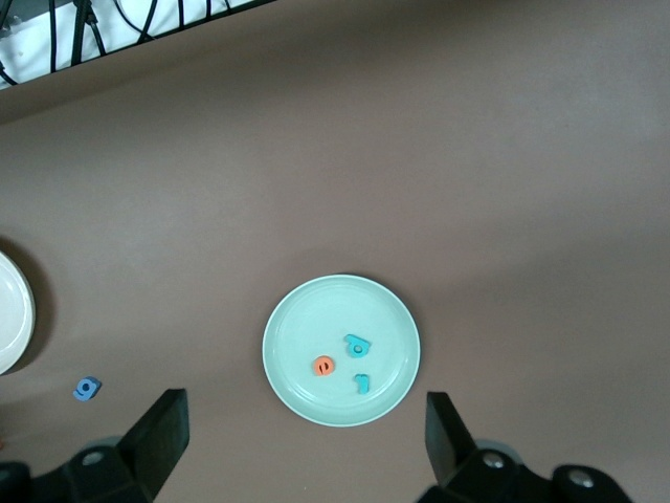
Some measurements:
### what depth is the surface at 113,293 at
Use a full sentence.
The distance between the camera and the surface at 113,293 comes out to 536 mm.

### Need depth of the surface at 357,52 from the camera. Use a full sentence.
In camera coordinates, the surface at 357,52 has a depth of 495 mm.

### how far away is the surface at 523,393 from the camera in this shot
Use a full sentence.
In camera coordinates, the surface at 523,393 has a depth of 533 mm.

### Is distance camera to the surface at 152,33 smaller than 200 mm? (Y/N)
N

